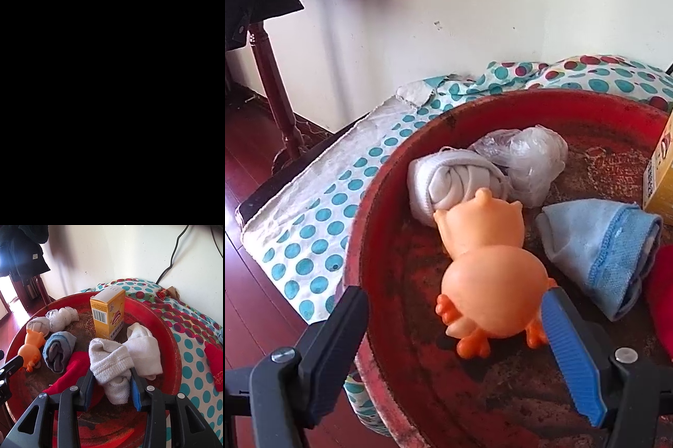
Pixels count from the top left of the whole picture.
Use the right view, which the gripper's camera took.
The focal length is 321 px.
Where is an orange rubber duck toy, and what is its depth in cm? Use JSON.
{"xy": [491, 262], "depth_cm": 14.1}
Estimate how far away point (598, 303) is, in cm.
15.1
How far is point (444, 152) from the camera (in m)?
0.19
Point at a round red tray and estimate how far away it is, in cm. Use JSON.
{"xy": [376, 209], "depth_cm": 17.8}
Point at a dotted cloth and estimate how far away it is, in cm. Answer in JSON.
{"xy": [313, 219], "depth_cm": 41.3}
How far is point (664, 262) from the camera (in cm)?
14.9
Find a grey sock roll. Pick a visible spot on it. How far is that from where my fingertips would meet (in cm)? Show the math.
Where the fingertips would meet: pixel (453, 287), depth ≈ 13.1 cm
Grey sock roll: pixel (450, 183), depth ≈ 17.5 cm
Forward = object depth - fingertip depth = 17.5 - 13.1 = 4.4 cm
Right of the fingertips ≈ -0.2 cm
Down from the fingertips ≈ -4.6 cm
Straight-line distance = sqrt(forward^2 + right^2 + down^2) = sqrt(4.4^2 + (-0.2)^2 + (-4.6)^2) = 6.4 cm
